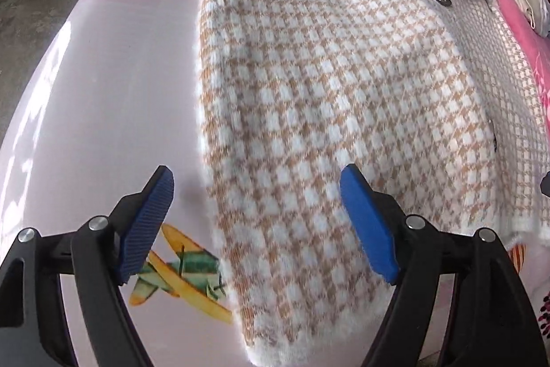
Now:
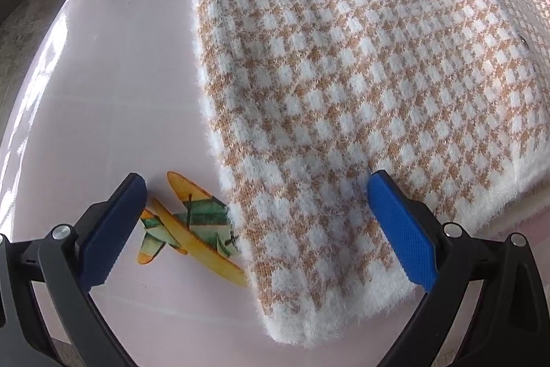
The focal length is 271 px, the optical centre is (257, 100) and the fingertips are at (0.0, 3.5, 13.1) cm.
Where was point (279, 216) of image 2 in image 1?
[262, 273]
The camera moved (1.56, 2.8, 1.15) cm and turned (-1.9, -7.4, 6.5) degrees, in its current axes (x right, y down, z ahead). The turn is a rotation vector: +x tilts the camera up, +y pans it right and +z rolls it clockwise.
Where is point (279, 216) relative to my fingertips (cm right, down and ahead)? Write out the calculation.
In image 1: (262, 273)
Lens distortion: too large to triangulate
Depth ~ 8.3 cm
Right of the camera ~ 0.7 cm
Down from the camera ~ 3.8 cm
Offset = (right, down, depth) - fingertips = (0.7, 3.8, 8.3) - (0.0, 3.5, 13.1) = (0.7, 0.3, -4.8) cm
Is that point where the fingertips would close? maybe
